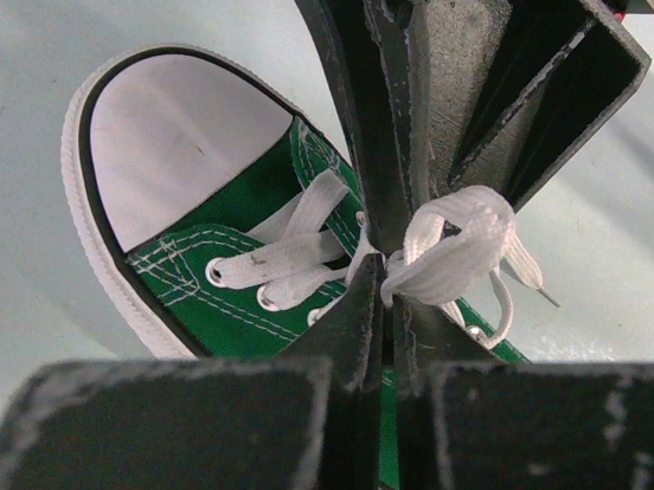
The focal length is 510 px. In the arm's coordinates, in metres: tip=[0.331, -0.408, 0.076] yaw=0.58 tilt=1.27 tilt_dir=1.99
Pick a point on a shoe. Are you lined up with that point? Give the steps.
Shoe: at (209, 182)
Going straight down, the gripper lands at: (391, 267)
Error right in the picture ≈ -0.052 m
Error up in the picture ≈ 0.025 m
Picture right, in the arm's axes = (cos(yaw), sin(yaw)) = (cos(0.58), sin(0.58)) = (0.836, 0.548)
Picture up, in the arm's axes = (-sin(yaw), cos(yaw)) = (-0.548, 0.836)
Move = error right × picture right + error up × picture up = -0.052 × (0.836, 0.548) + 0.025 × (-0.548, 0.836) = (-0.057, -0.008) m
New position = tip + move = (0.331, -0.408) + (-0.057, -0.008) = (0.274, -0.416) m
Distance to move = √((-0.057)² + (-0.008)²) = 0.058 m
Lined up (within 0.02 m)? 0.058 ≥ 0.02, so no
